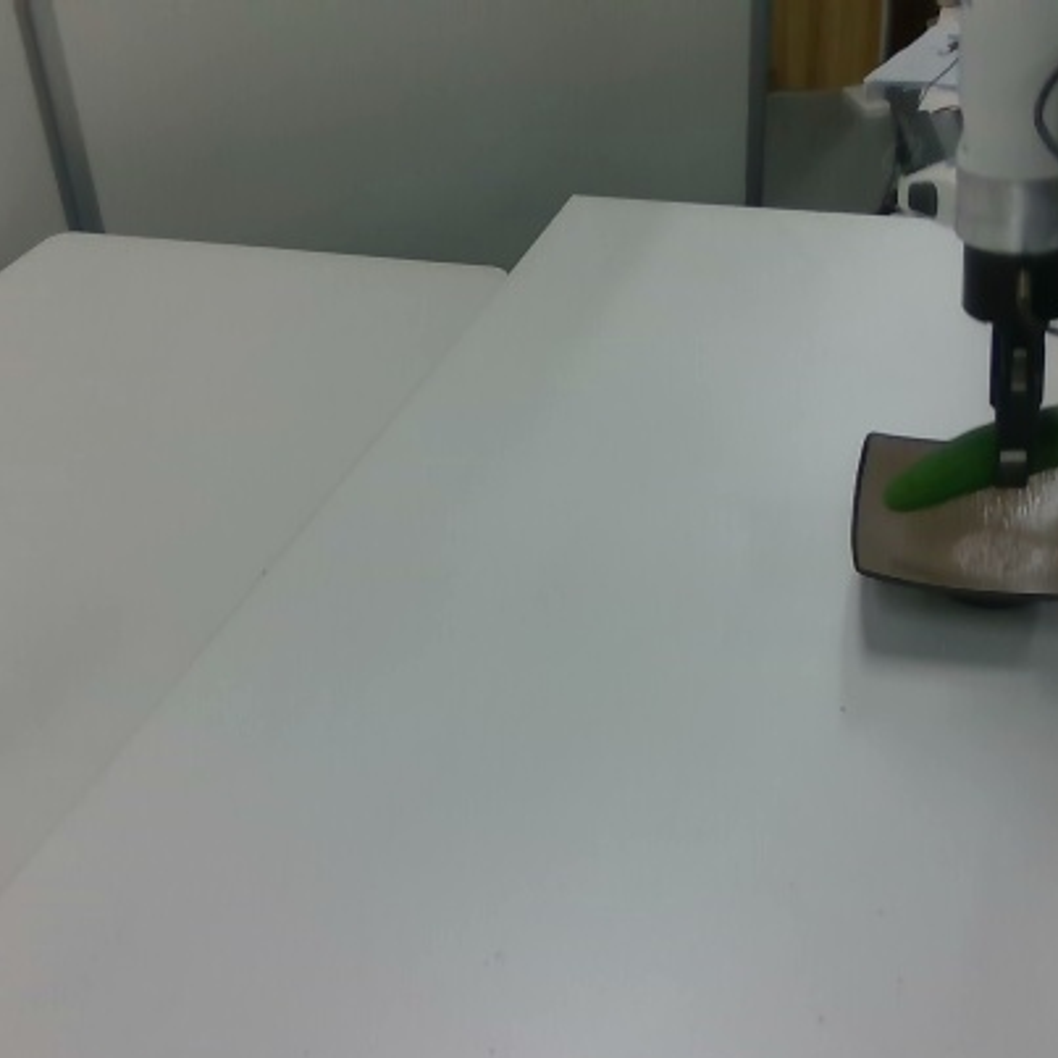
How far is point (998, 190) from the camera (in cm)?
100.2
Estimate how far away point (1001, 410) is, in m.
1.065
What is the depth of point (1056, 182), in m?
0.990
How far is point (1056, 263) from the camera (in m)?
1.029
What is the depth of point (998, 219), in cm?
101.2
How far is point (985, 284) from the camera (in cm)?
105.1
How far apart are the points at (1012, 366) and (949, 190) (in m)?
0.123
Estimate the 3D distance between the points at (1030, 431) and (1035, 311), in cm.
8.1
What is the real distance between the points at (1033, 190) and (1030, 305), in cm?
8.1
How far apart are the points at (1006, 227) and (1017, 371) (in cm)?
9.8
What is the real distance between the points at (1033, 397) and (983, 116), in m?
0.183
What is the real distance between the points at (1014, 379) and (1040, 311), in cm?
4.6
